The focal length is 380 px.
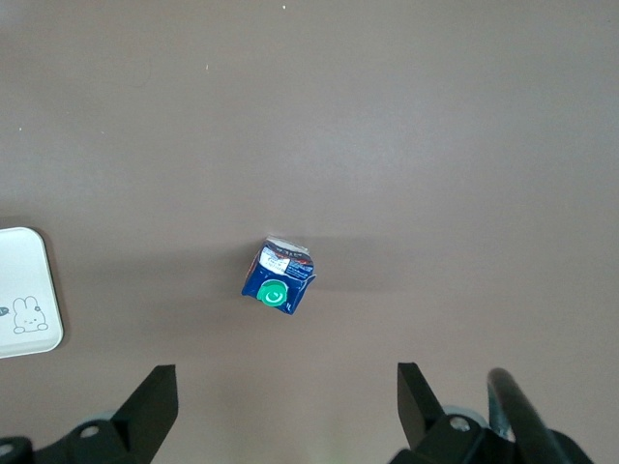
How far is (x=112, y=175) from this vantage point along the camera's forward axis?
625 mm

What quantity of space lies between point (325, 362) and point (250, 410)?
0.17m

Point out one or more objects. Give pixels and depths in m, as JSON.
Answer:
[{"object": "milk", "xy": [278, 278], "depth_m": 0.442}, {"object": "tray", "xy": [28, 291], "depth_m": 0.641}]

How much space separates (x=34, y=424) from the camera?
0.68 m

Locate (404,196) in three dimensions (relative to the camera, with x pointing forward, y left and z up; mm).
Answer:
(634, -157, 62)

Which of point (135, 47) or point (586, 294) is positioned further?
point (586, 294)

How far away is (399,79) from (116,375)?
0.71 metres

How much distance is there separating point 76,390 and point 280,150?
0.56 meters

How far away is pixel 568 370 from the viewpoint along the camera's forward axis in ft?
2.21

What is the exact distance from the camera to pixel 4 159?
24.39 inches

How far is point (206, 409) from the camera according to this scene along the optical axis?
0.68 metres

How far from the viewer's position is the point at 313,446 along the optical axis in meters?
0.69

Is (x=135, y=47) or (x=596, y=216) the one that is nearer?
(x=135, y=47)

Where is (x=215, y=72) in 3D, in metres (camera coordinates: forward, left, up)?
(0.607, 0.157, 0.263)

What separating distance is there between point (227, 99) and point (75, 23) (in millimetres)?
268

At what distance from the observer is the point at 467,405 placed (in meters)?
0.68

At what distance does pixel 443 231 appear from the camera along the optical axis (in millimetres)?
641
